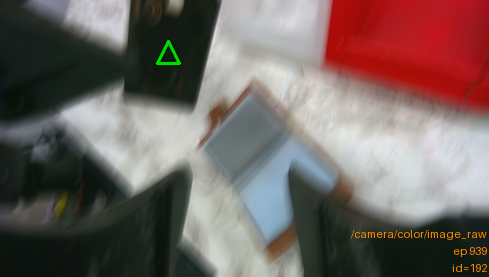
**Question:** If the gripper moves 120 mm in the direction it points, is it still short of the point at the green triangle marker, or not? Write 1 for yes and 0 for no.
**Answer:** 0

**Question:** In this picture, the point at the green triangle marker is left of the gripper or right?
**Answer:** Left, that's it.

